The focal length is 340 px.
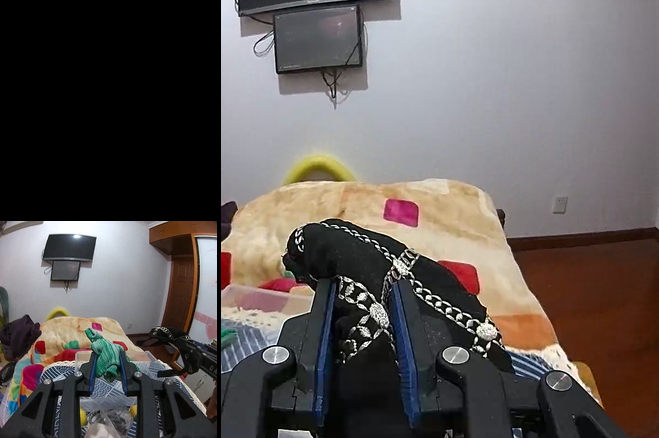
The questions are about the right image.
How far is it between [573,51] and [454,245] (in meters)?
1.362

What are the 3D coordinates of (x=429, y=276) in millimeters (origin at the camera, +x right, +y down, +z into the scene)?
(-3, 19, 115)

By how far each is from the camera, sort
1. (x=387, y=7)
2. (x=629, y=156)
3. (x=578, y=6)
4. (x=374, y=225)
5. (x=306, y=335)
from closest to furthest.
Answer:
(x=306, y=335) → (x=374, y=225) → (x=387, y=7) → (x=578, y=6) → (x=629, y=156)

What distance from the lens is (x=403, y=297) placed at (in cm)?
9.6

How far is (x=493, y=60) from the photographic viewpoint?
57.91 inches

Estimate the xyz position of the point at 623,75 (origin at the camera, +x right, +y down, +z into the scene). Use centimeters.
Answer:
(107.9, -76.2, 159.2)

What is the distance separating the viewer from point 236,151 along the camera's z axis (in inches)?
55.95

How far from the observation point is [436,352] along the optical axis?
0.081m

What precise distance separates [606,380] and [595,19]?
1660 mm

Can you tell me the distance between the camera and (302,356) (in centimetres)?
7.4

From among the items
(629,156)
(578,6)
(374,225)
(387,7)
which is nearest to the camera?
(374,225)

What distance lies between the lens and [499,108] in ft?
5.129

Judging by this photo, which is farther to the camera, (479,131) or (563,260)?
(563,260)

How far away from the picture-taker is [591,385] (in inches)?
12.78

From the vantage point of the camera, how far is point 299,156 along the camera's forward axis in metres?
1.493

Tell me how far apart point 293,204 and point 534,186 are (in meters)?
1.296

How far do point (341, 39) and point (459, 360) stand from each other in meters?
1.480

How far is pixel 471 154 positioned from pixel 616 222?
1076 mm

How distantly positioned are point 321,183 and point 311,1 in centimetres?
91.9

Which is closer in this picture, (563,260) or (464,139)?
(464,139)

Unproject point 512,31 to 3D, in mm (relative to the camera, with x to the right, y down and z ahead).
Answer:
(387, -873, 1426)

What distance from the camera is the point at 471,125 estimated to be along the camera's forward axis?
1.575 metres

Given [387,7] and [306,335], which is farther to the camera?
[387,7]
